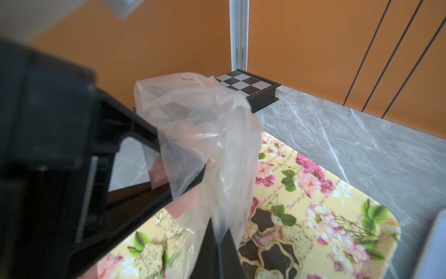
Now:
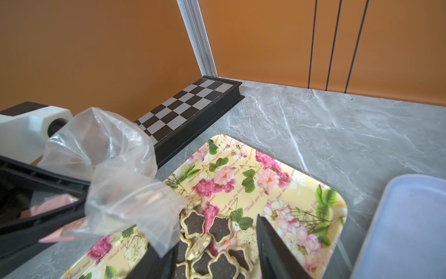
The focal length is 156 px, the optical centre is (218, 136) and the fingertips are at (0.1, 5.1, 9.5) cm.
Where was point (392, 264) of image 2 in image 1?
out of view
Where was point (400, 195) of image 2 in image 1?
out of view
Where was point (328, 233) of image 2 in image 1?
[378, 247]
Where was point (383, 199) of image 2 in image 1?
[437, 227]
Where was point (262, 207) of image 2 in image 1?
[304, 208]
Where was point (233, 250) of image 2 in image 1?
[282, 243]
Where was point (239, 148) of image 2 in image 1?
[277, 147]
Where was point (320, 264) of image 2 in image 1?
[375, 274]
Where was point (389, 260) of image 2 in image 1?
out of view
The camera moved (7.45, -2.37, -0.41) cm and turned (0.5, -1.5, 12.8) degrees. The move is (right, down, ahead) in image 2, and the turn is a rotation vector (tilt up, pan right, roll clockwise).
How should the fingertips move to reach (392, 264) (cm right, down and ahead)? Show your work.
Match in image 1: out of view, so can't triangulate
Depth ≈ 13.1 cm
Right of the camera ≈ 14.7 cm
Down from the camera ≈ 10.0 cm
From the fingertips = (right, down, depth) − fingertips = (14.7, 10.0, 13.1) − (0.1, 5.1, 9.5) = (14.6, 4.9, 3.6) cm
Between the fingers? no
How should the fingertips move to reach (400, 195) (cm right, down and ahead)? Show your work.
Match in image 1: out of view, so can't triangulate
Depth ≈ 16.0 cm
Right of the camera ≈ 18.7 cm
Down from the camera ≈ 5.7 cm
From the fingertips = (right, down, depth) − fingertips = (18.7, 5.7, 16.0) − (0.1, 5.1, 9.5) = (18.6, 0.6, 6.5) cm
Between the fingers? no
